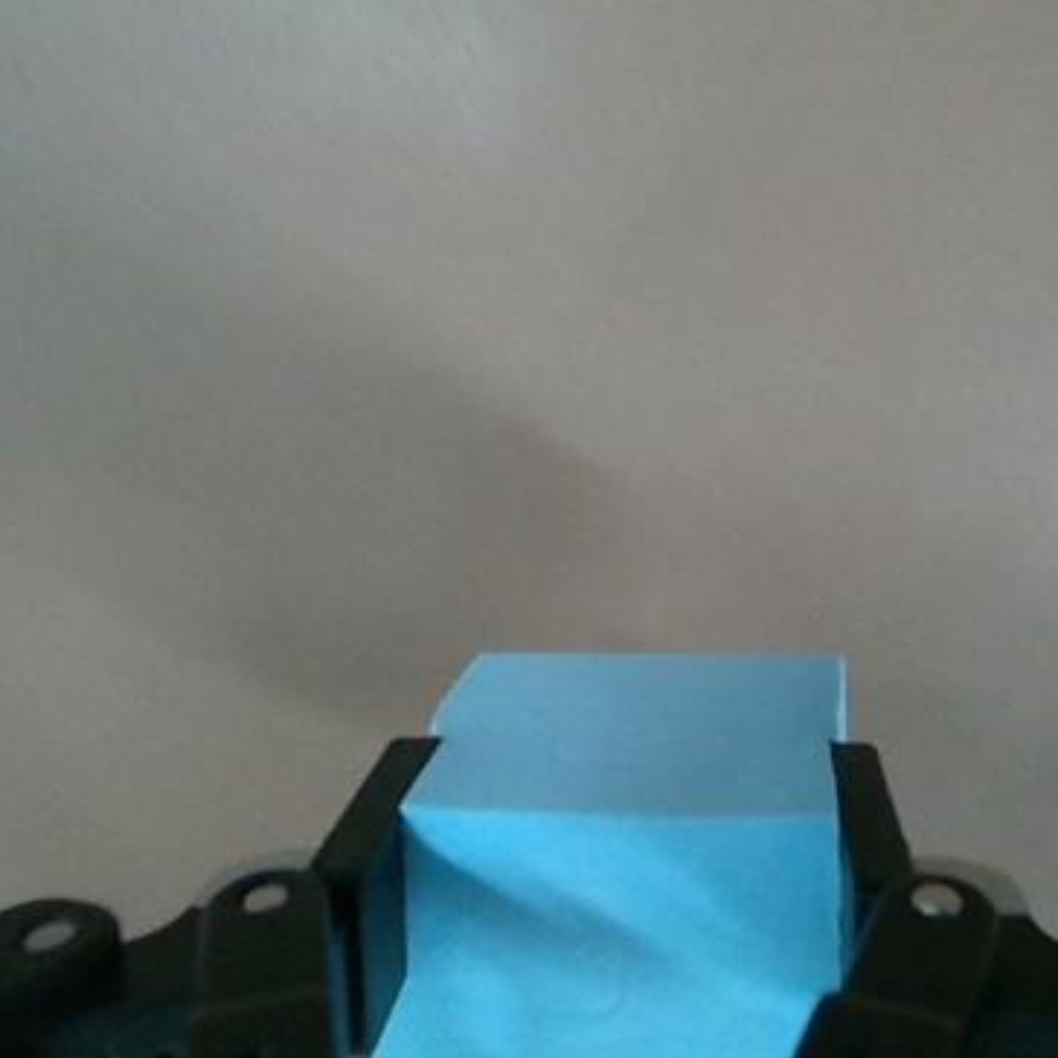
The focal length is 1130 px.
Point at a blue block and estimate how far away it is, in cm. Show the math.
Location: (623, 829)
Edge pixels: (408, 880), (841, 880)
Span in the image = 841 - 408 = 433 px
Real span ≈ 5.0 cm
Distance from the camera = focal length * real span / span in the image = 1130 * 5.0 / 433 = 13.0 cm
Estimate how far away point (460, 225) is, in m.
0.26
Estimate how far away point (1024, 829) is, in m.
0.28
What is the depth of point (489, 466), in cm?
26.5
